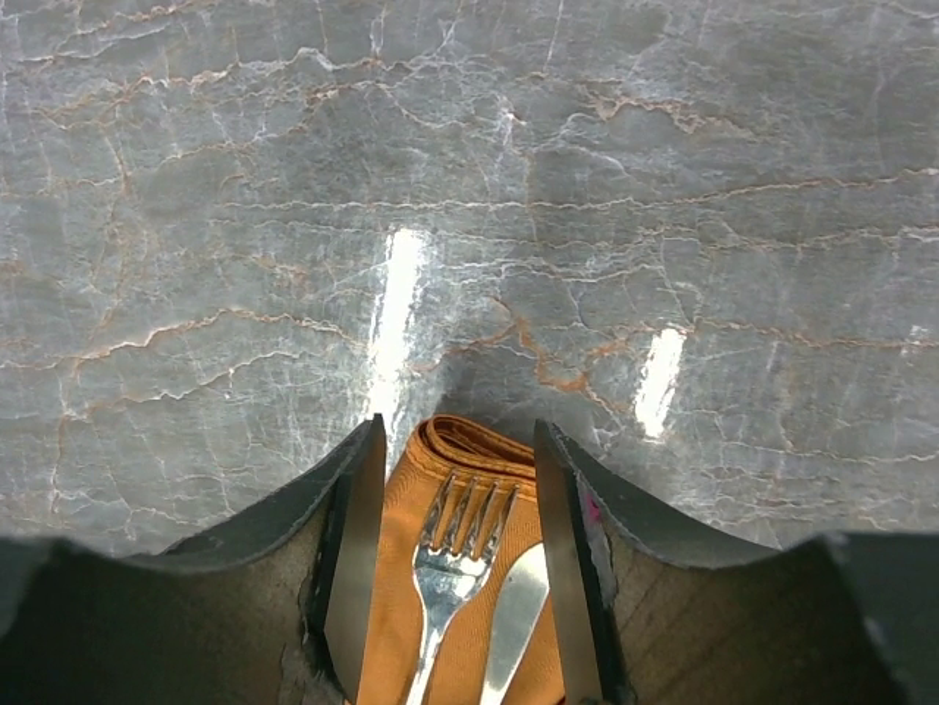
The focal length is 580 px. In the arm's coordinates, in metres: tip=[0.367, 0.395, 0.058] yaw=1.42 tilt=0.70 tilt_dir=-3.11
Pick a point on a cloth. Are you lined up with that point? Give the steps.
Cloth: at (448, 444)
Spot straight below the gripper: (479, 395)
Gap right in the image: about -0.008 m
Gap up in the image: about -0.011 m
Image right, in the arm's axes = (cos(yaw), sin(yaw)) = (cos(1.42), sin(1.42)) = (0.150, 0.989)
Image up, in the arm's axes = (-sin(yaw), cos(yaw)) = (-0.989, 0.150)
Move = gap right * image right + gap up * image up = -0.008 * (0.150, 0.989) + (-0.011) * (-0.989, 0.150) = (0.010, -0.010) m
New position = tip + move = (0.367, 0.395) + (0.010, -0.010) = (0.377, 0.385) m
Length of the move = sqrt(0.010^2 + (-0.010)^2) = 0.014 m
Lined up (within 0.02 m)? 0.014 < 0.02, so yes
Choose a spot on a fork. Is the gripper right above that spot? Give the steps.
Fork: at (451, 573)
Spot straight below the gripper: (479, 395)
Gap right in the image: about -0.008 m
Gap up in the image: about -0.058 m
Image right, in the arm's axes = (cos(yaw), sin(yaw)) = (cos(1.42), sin(1.42)) = (0.150, 0.989)
Image up, in the arm's axes = (-sin(yaw), cos(yaw)) = (-0.989, 0.150)
Move = gap right * image right + gap up * image up = -0.008 * (0.150, 0.989) + (-0.058) * (-0.989, 0.150) = (0.056, -0.017) m
New position = tip + move = (0.367, 0.395) + (0.056, -0.017) = (0.423, 0.378) m
Length of the move = sqrt(0.056^2 + (-0.017)^2) = 0.059 m
Lined up (within 0.02 m)? 0.059 >= 0.02, so no
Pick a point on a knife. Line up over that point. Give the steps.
Knife: at (523, 594)
Spot straight below the gripper: (479, 395)
Gap right in the image: about 0.015 m
Gap up in the image: about -0.066 m
Image right, in the arm's axes = (cos(yaw), sin(yaw)) = (cos(1.42), sin(1.42)) = (0.150, 0.989)
Image up, in the arm's axes = (-sin(yaw), cos(yaw)) = (-0.989, 0.150)
Move = gap right * image right + gap up * image up = 0.015 * (0.150, 0.989) + (-0.066) * (-0.989, 0.150) = (0.068, 0.005) m
New position = tip + move = (0.367, 0.395) + (0.068, 0.005) = (0.435, 0.400) m
Length of the move = sqrt(0.068^2 + 0.005^2) = 0.068 m
Already lined up (within 0.02 m)? 0.068 >= 0.02, so no
